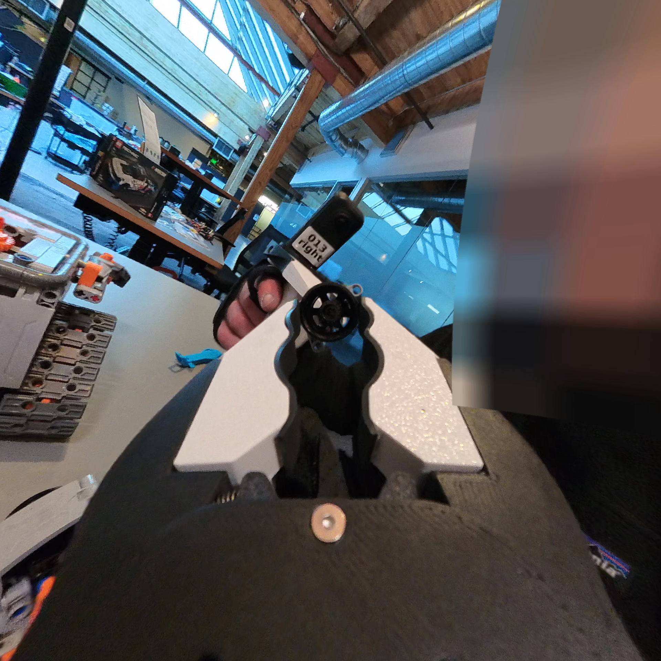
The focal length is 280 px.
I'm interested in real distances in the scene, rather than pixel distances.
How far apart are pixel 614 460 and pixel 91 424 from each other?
15.64 inches

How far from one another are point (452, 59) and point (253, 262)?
2072 millimetres

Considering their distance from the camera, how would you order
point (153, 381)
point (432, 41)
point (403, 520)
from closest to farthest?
point (403, 520) < point (153, 381) < point (432, 41)

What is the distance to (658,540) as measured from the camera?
6.79 inches

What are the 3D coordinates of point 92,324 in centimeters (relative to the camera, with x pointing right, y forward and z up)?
(-17.1, 19.9, 0.4)

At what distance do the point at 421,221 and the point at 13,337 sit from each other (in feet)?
14.961

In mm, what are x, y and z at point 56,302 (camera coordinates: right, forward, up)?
(-156, 158, 16)

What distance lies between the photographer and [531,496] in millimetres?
57

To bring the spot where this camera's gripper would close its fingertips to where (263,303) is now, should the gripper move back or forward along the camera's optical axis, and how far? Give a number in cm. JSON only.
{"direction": "forward", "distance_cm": 7.8}

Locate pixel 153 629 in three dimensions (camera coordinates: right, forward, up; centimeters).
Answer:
(-2.4, 3.8, -4.1)

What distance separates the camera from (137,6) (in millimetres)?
4566

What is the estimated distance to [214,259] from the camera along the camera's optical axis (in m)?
1.572

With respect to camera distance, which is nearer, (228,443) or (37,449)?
(228,443)

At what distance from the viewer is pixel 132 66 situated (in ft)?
15.973

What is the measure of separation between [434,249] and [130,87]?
6.000 m

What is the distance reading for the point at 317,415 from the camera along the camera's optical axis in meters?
0.396

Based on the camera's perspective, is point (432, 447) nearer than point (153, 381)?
Yes

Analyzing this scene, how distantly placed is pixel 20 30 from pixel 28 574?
5.884m

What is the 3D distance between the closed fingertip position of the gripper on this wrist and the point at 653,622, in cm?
26.0

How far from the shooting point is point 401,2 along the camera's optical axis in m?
2.667

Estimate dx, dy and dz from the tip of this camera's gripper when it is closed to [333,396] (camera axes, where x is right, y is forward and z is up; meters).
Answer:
(0.004, 0.259, -0.113)

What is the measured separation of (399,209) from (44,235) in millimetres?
4735

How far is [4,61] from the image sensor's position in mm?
3038

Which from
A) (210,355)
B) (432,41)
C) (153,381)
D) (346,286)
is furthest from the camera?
(432,41)

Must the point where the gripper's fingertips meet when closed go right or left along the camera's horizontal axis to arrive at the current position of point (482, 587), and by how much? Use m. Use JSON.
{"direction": "right", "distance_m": 0.023}

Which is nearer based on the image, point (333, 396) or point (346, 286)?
point (346, 286)

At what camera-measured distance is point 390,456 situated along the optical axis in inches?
2.65
